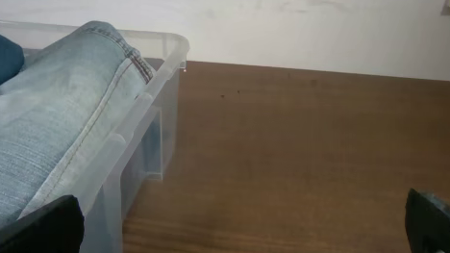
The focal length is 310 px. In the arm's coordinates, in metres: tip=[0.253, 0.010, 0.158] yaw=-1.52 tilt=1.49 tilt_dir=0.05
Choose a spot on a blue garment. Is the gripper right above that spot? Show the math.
Blue garment: at (8, 162)
Where the gripper would land: below the picture
Error right in the picture ≈ -0.129 m
Error up in the picture ≈ 0.074 m
Picture right, in the arm's axes = (cos(yaw), sin(yaw)) = (cos(-1.52), sin(-1.52)) = (0.051, -0.999)
Picture up, in the arm's axes = (-sin(yaw), cos(yaw)) = (0.999, 0.051)
Move = error right · picture right + error up · picture up = -0.129 · (0.051, -0.999) + 0.074 · (0.999, 0.051) = (0.067, 0.133) m
Goal = tip + move = (0.253, 0.010) + (0.067, 0.133) = (0.320, 0.143) m
Length of the move = √(0.067² + 0.133²) = 0.149 m
Lined up (within 0.02 m)? 0.149 ≥ 0.02, so no
